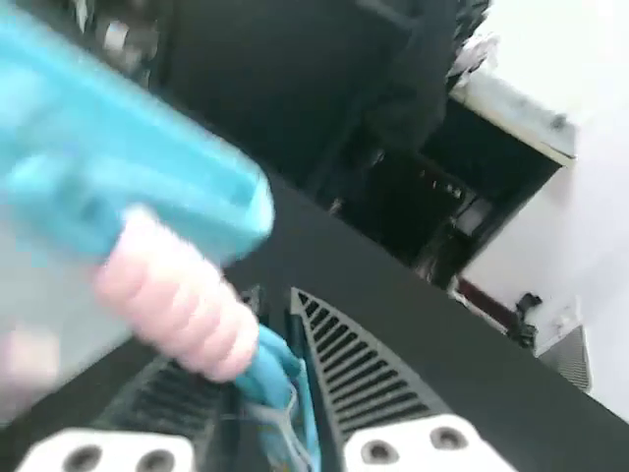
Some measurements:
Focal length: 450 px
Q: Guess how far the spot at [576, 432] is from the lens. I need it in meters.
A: 0.369
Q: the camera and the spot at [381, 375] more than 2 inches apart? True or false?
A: true
